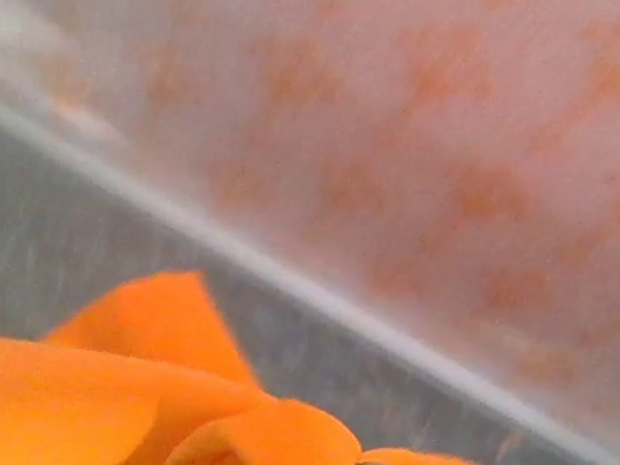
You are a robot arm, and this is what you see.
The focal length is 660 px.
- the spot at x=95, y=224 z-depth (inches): 19.0
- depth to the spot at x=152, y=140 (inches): 19.6
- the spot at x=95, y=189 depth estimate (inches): 19.5
